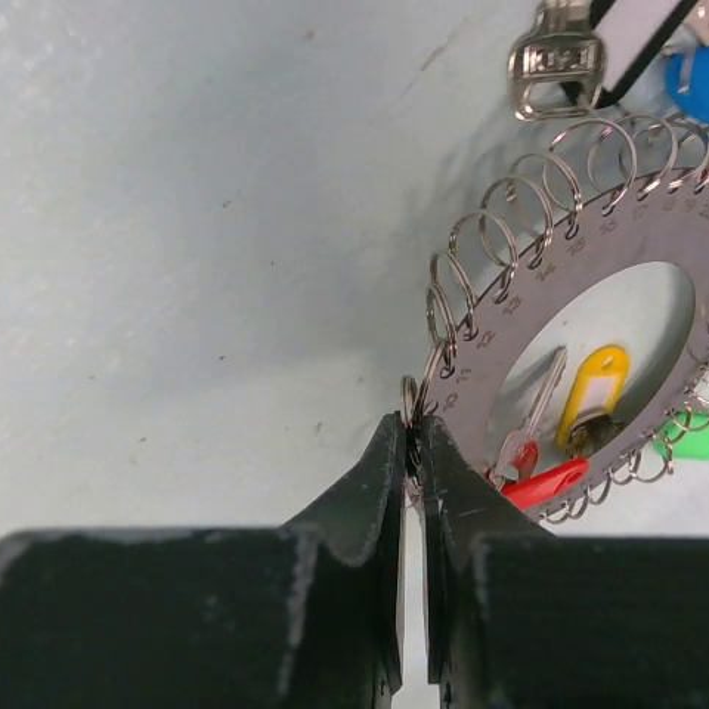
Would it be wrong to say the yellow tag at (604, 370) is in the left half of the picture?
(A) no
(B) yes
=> (B) yes
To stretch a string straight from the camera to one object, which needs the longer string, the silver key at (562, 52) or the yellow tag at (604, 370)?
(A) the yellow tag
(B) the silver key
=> (A) the yellow tag
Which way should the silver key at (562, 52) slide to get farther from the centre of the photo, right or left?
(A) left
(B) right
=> (B) right
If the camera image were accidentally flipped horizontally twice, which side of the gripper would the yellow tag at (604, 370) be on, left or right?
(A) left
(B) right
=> (B) right
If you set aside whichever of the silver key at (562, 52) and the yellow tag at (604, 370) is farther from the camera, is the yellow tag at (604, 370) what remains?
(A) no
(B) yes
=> (A) no
